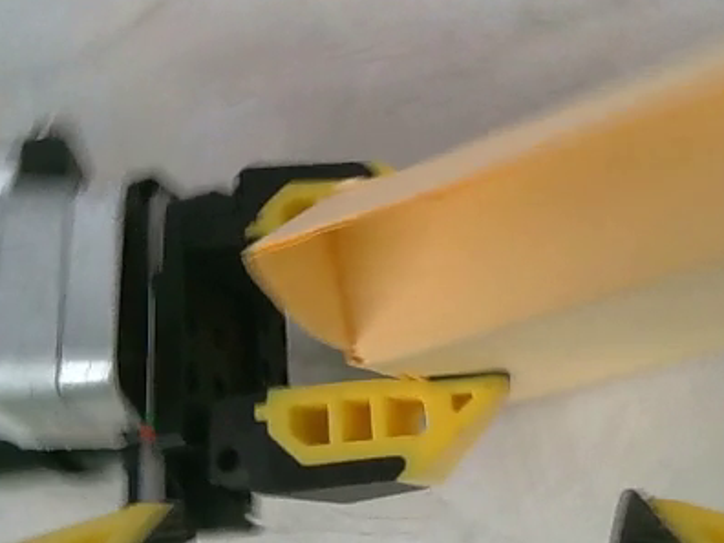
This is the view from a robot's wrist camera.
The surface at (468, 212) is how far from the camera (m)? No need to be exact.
0.14 meters.
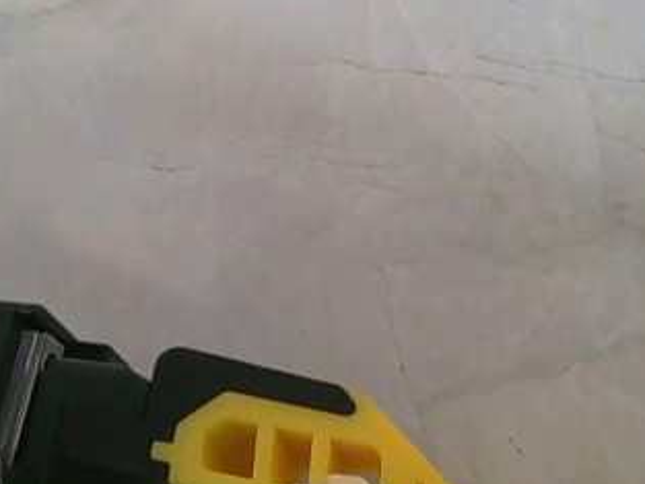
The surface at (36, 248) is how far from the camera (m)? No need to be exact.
0.27 meters.
